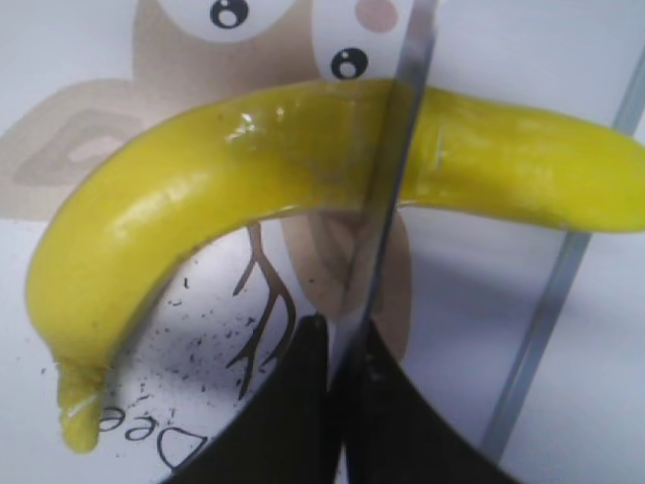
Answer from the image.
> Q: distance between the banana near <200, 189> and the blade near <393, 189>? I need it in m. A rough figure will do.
0.05 m
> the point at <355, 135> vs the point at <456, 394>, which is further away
the point at <456, 394>
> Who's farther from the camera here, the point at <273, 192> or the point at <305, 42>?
the point at <305, 42>
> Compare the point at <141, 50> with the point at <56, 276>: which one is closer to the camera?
the point at <56, 276>
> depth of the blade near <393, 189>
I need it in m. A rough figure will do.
0.12 m
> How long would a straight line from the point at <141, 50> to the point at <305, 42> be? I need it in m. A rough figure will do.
0.05 m
